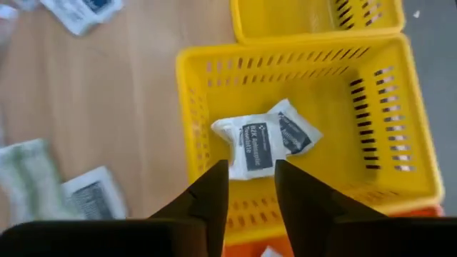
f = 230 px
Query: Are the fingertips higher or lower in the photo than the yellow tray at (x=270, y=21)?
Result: lower
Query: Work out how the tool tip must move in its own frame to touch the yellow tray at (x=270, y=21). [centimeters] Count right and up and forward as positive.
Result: (2.1, 7.3, 12.7)
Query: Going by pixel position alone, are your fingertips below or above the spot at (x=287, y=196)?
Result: above
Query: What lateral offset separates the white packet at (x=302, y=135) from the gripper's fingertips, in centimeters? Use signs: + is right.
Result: 4.4
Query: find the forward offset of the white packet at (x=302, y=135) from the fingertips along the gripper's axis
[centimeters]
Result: 7.4
